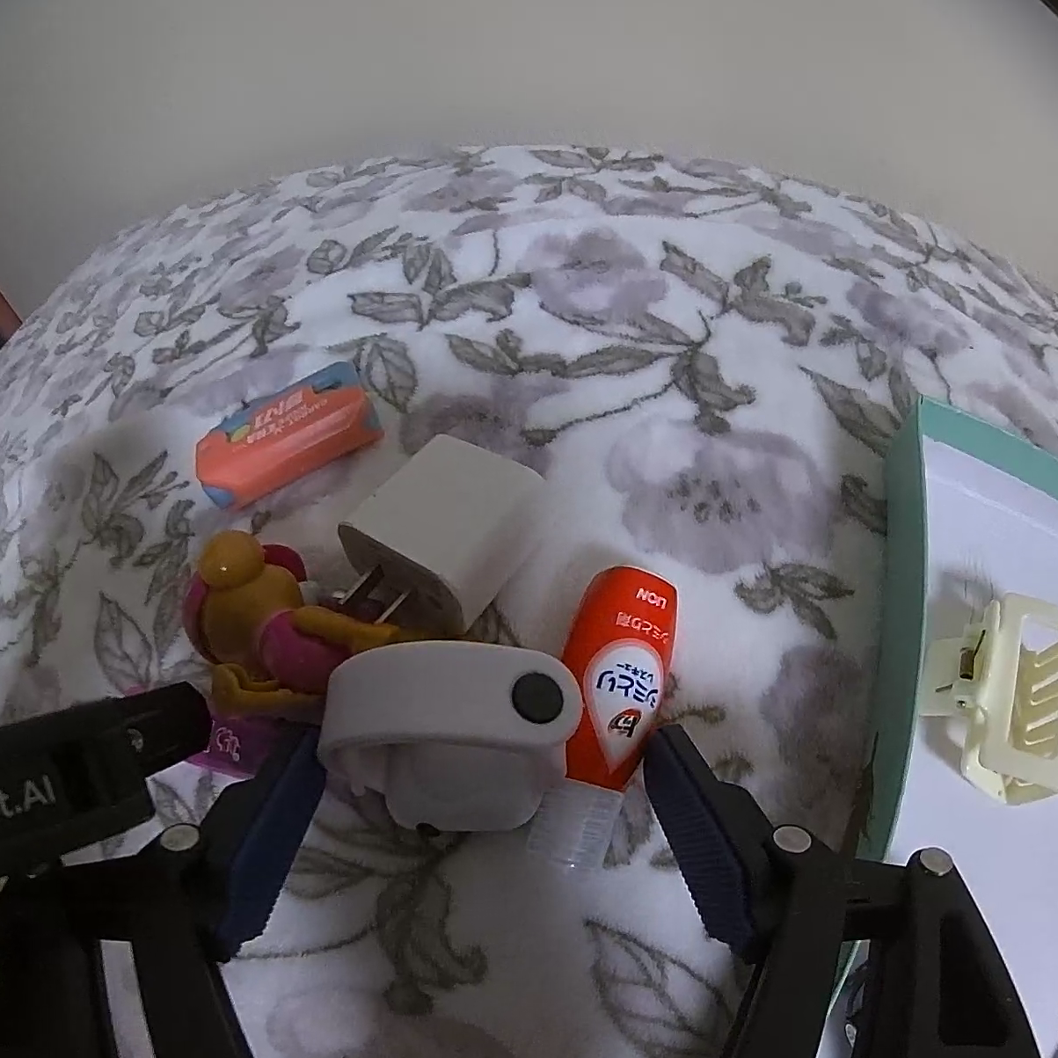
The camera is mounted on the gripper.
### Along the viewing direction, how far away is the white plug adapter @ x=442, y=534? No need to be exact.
13 cm.

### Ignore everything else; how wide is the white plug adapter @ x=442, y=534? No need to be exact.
4 cm.

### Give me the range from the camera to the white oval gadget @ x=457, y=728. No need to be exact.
9 cm.

